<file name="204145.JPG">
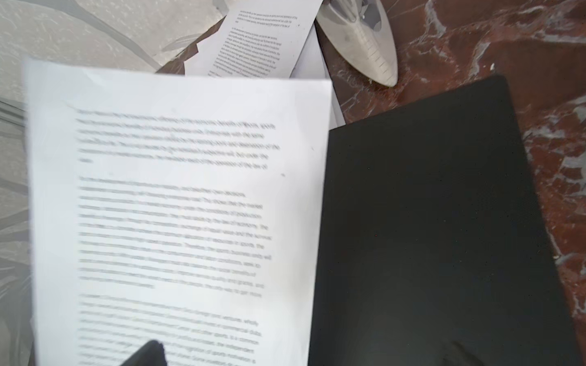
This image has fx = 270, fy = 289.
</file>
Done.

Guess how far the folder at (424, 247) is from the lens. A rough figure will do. 21 centimeters
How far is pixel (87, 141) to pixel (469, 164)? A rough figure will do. 27 centimeters
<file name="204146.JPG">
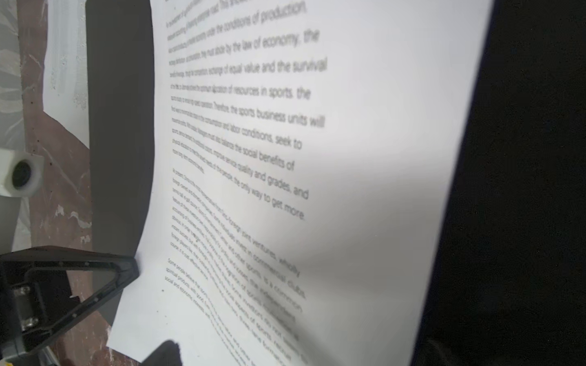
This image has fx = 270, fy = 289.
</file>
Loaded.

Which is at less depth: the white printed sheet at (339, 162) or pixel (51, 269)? the white printed sheet at (339, 162)
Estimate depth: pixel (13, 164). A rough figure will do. 20 centimeters
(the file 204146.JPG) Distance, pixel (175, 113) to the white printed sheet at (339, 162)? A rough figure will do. 13 centimeters
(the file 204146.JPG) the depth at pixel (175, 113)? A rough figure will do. 18 centimeters
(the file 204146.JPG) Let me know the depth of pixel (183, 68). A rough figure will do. 16 centimeters
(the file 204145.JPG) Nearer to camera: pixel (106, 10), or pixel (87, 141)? pixel (87, 141)
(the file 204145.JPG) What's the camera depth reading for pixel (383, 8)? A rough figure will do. 28 centimeters
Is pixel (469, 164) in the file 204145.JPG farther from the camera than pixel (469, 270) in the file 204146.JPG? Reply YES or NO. YES
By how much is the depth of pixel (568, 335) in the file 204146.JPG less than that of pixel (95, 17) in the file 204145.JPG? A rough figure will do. 44 centimeters
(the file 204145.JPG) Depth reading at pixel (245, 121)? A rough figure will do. 17 centimeters
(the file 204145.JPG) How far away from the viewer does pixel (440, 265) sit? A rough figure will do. 20 centimeters
